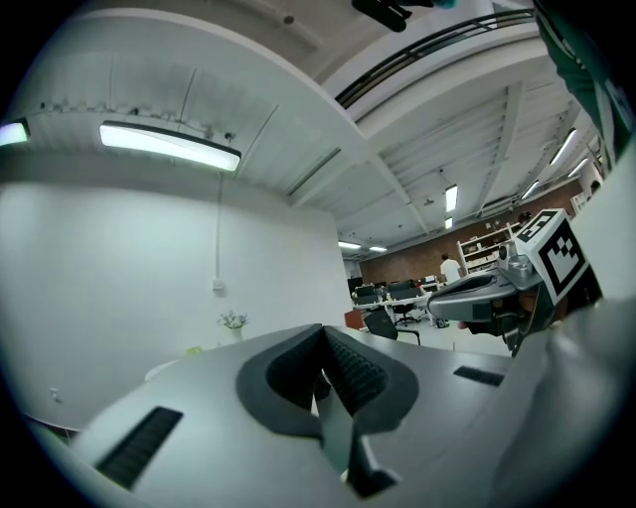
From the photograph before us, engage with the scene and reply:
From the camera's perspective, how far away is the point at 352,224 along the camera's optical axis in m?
3.550

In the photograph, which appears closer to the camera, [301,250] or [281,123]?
[281,123]

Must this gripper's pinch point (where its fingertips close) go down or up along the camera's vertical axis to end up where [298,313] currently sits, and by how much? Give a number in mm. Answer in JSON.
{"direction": "down", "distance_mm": 655}

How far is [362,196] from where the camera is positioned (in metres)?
2.503

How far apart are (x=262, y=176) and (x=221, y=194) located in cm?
55.8

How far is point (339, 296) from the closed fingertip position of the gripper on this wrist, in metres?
2.278

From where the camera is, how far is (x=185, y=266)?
100.3 cm

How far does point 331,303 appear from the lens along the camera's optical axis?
6.918ft

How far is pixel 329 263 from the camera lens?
2.341 metres

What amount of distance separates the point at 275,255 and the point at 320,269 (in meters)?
0.723

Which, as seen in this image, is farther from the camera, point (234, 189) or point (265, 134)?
point (234, 189)

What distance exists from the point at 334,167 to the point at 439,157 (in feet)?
5.471

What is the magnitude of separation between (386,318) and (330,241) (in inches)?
58.91

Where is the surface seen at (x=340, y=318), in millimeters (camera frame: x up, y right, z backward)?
(-1000, 295, -2135)

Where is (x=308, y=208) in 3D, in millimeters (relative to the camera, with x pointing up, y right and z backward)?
(715, -197, -2372)

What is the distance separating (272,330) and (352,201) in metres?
2.370

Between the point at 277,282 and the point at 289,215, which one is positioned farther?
the point at 289,215

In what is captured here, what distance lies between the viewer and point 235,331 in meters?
0.854

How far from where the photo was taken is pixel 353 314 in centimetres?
228.2

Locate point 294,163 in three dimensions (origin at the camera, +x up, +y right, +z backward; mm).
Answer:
(1047, -304, -1584)

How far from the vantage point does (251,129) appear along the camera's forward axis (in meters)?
1.047

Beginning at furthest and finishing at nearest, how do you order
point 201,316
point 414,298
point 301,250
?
1. point 414,298
2. point 301,250
3. point 201,316

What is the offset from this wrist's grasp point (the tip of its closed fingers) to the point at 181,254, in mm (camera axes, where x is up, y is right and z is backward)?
(38, -1185, -890)

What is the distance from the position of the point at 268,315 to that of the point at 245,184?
1.562 m

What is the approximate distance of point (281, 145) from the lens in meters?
1.316

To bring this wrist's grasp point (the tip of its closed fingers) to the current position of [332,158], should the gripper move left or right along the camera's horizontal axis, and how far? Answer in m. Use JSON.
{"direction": "right", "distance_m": 0.126}

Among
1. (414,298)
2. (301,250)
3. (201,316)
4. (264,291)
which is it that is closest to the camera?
(201,316)
